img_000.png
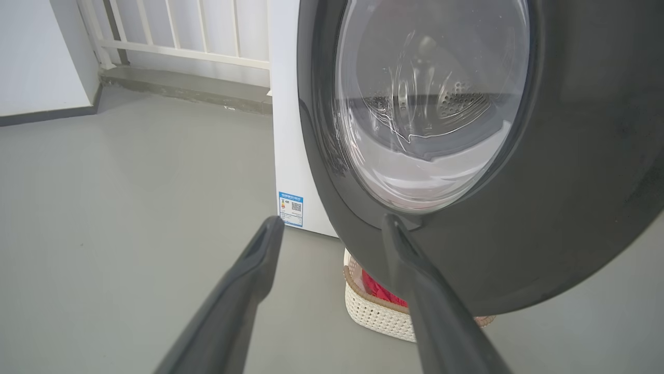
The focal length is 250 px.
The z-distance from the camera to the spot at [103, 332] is 43.9 centimeters.
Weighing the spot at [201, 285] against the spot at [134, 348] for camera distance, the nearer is the spot at [134, 348].
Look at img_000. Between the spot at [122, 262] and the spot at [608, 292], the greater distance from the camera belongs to the spot at [608, 292].
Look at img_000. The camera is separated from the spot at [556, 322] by 61.1 centimeters.
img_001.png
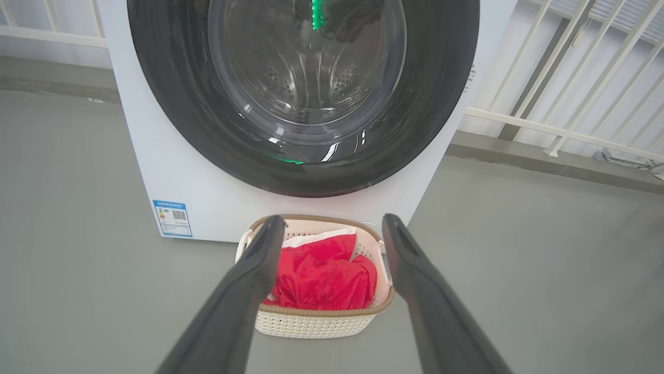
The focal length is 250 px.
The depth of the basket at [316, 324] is 45.6 centimeters.
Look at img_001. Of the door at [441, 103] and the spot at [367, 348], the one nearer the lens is the door at [441, 103].
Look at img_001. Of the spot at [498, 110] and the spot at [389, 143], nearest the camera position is the spot at [389, 143].
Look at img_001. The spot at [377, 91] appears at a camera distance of 46.5 centimeters.
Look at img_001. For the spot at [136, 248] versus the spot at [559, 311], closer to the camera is the spot at [136, 248].
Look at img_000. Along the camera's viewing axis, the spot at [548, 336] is 58.0 centimeters out.
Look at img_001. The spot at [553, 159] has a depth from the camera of 152.7 centimeters.
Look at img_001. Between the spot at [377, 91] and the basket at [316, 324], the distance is 44.3 centimeters.
